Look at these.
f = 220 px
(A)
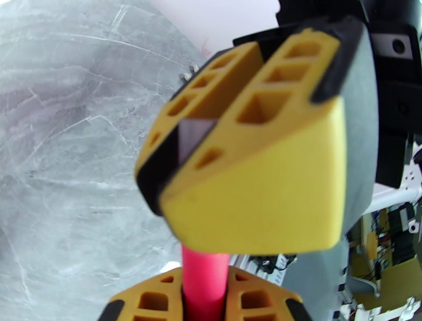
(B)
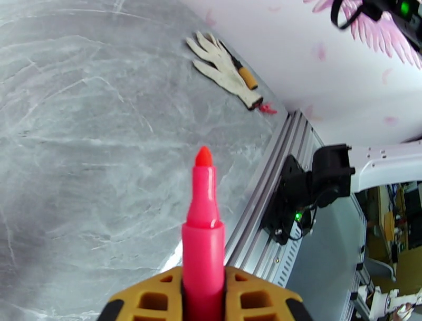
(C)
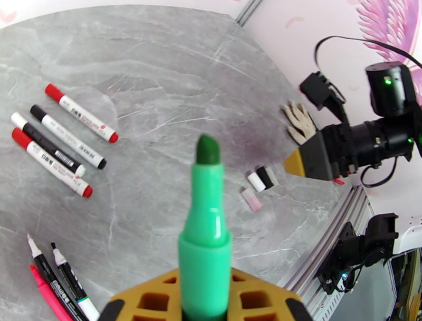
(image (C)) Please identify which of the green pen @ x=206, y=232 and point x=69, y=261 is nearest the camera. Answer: The green pen @ x=206, y=232 is closer.
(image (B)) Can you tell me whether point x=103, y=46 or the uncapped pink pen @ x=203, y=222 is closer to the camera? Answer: The uncapped pink pen @ x=203, y=222, I think.
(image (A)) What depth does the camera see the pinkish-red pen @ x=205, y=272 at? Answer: Looks like 7 centimetres.
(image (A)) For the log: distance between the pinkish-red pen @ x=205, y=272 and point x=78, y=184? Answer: Estimated: 23 centimetres.
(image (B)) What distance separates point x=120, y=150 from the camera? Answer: Looks like 26 centimetres.
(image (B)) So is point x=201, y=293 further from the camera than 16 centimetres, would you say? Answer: no
